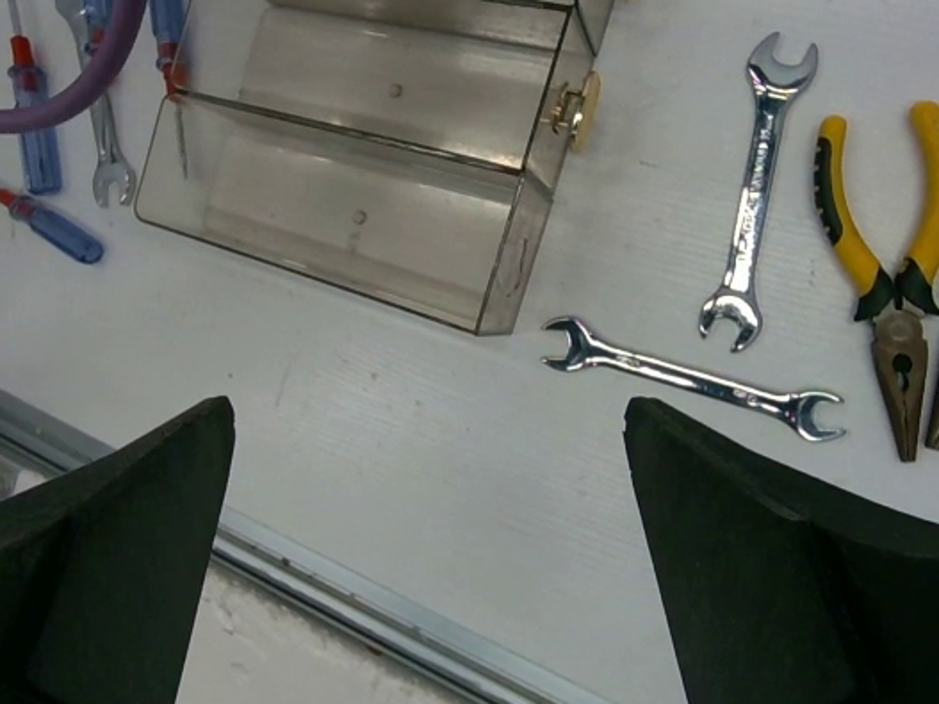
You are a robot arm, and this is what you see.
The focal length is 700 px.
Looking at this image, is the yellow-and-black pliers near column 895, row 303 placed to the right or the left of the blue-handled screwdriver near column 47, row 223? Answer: right
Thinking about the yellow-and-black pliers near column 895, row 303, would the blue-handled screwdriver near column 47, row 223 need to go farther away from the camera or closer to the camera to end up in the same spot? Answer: closer
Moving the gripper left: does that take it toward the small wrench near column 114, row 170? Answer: yes
